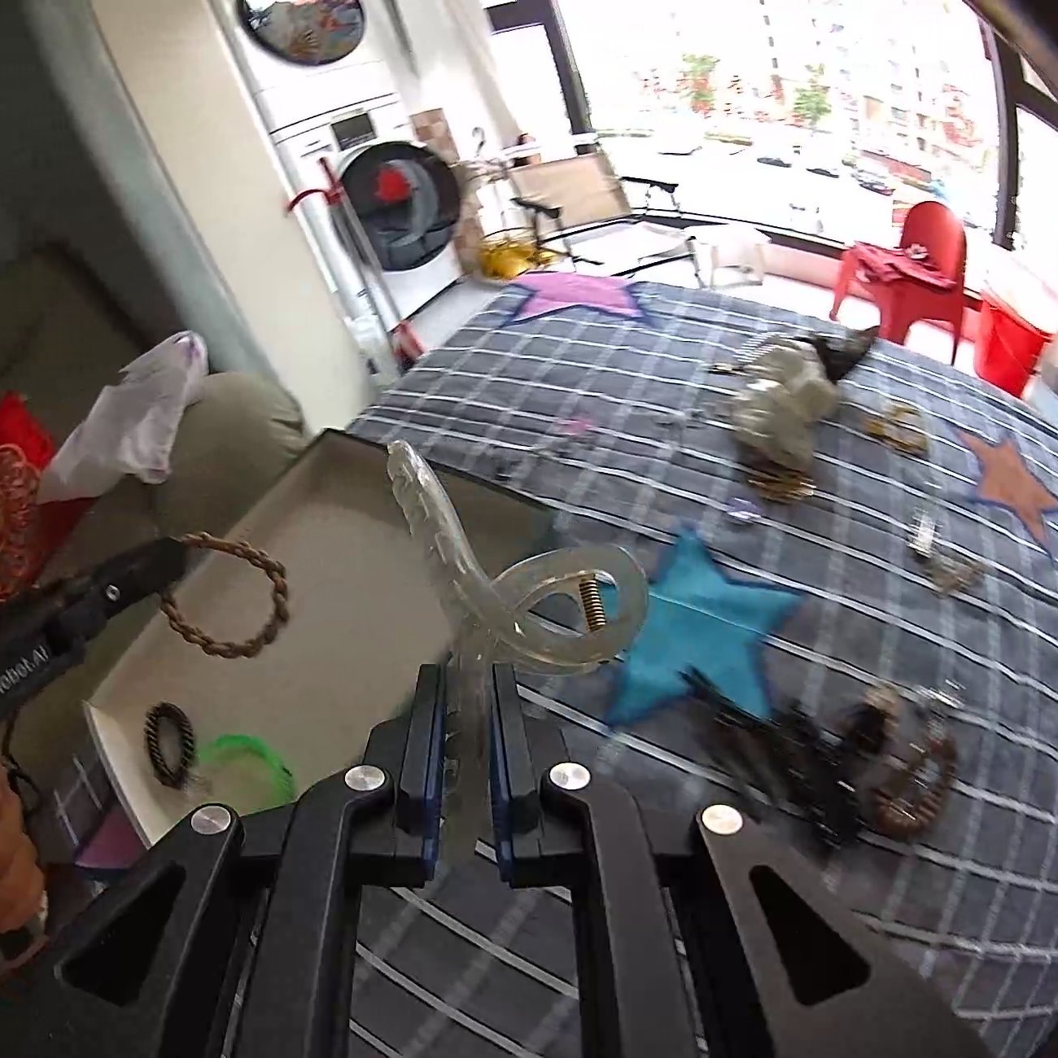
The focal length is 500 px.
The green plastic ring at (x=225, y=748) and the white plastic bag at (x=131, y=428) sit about 511 millimeters from each other.
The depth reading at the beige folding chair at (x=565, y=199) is 1293 millimeters.
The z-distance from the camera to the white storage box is 299 millimeters.
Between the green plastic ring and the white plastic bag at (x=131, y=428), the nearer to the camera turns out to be the green plastic ring.
